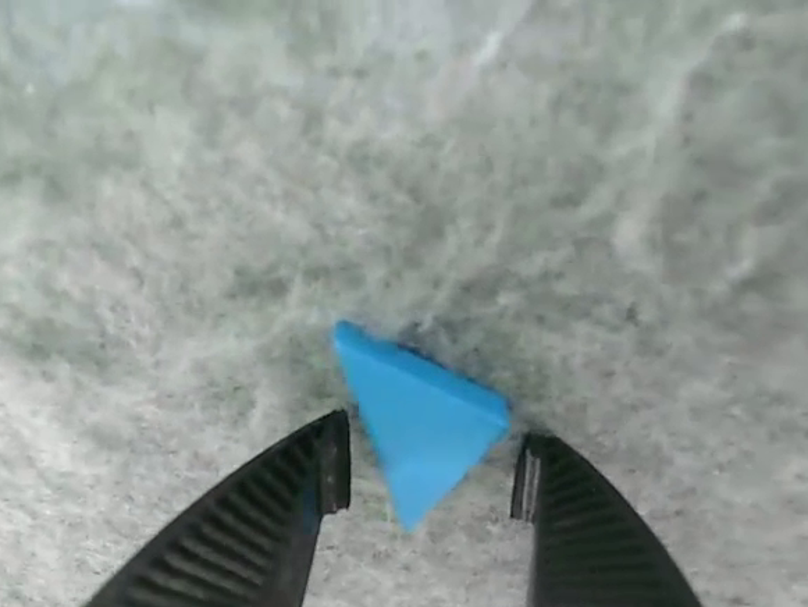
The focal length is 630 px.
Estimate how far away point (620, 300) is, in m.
0.101
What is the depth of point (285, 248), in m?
0.104
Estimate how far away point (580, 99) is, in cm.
8.6
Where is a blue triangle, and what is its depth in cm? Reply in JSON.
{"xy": [422, 419], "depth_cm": 11.1}
